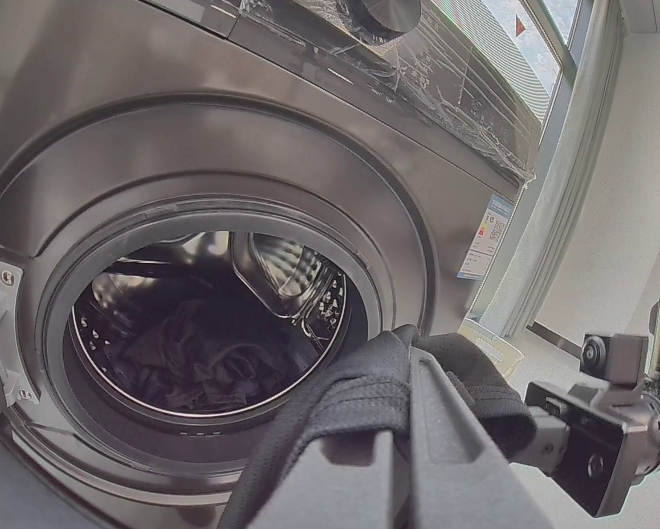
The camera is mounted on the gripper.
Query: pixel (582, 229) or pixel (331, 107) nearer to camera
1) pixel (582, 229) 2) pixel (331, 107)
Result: 2
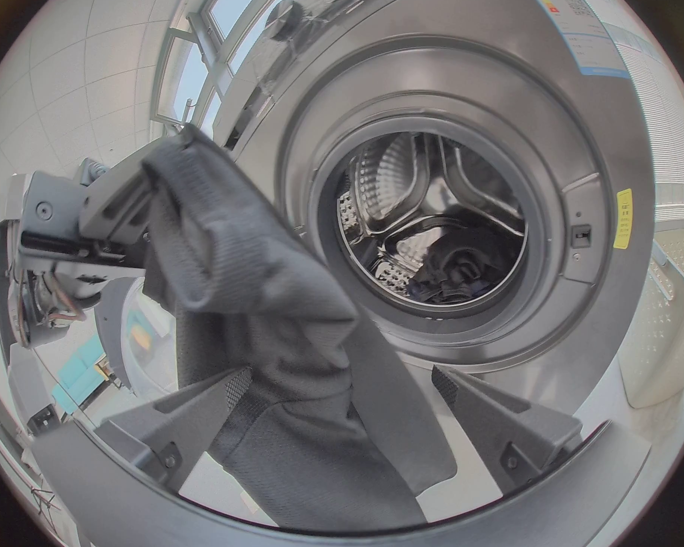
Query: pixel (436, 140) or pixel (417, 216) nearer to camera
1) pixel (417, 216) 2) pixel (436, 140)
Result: 2
